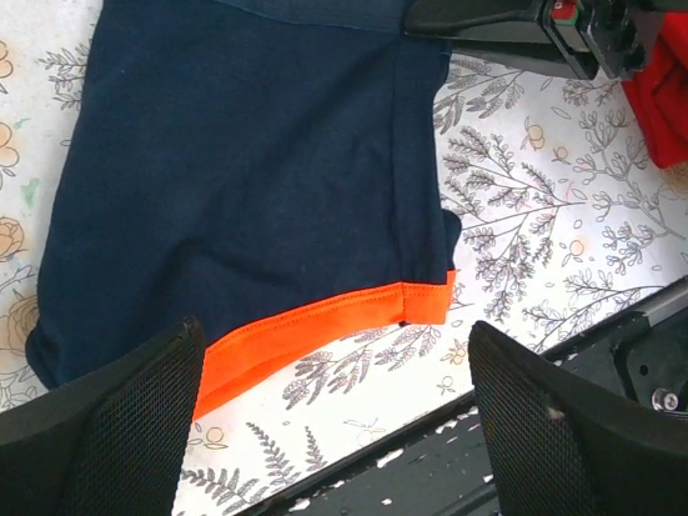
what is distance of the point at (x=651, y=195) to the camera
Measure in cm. 32 centimeters
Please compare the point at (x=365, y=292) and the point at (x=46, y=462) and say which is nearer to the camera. the point at (x=46, y=462)
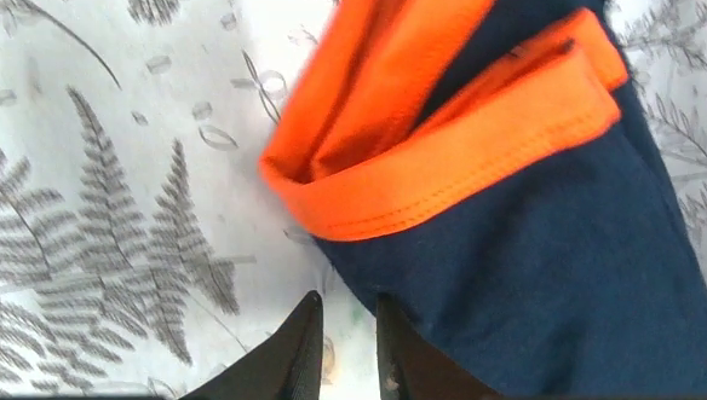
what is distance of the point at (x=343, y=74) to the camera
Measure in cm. 14 centimeters
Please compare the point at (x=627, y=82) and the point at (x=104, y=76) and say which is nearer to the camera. the point at (x=104, y=76)
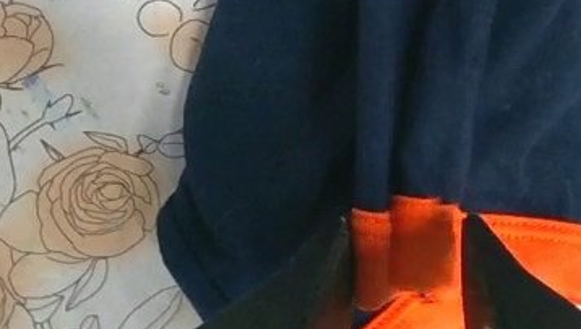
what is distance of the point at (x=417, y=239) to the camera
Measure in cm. 15 centimeters
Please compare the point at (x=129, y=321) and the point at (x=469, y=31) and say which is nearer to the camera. the point at (x=469, y=31)
